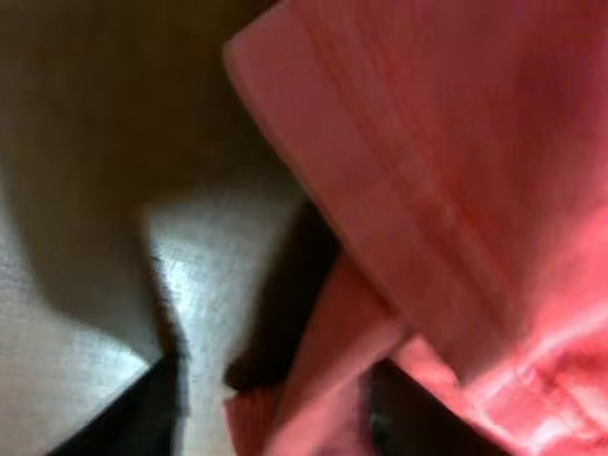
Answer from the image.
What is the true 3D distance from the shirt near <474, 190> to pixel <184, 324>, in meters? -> 0.065
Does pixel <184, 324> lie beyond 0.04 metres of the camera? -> yep
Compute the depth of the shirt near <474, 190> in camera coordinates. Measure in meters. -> 0.077
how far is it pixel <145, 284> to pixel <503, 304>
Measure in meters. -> 0.071
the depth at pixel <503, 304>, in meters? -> 0.083
